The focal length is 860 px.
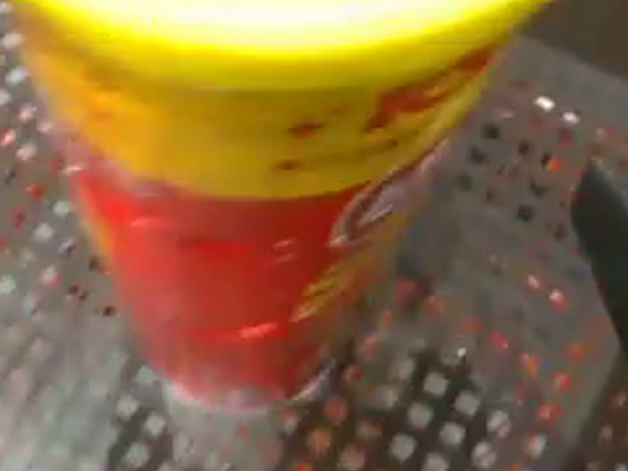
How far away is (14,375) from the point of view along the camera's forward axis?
0.27 meters

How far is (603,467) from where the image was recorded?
0.27 metres

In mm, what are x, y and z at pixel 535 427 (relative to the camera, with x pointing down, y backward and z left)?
(60, -281, -67)

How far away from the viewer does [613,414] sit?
27.6cm

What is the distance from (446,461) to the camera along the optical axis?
0.28 m

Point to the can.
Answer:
(249, 249)

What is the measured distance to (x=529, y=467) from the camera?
27.6 centimetres

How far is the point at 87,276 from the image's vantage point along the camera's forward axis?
0.918 ft

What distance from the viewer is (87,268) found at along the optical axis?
28.1 cm

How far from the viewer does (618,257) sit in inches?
5.01
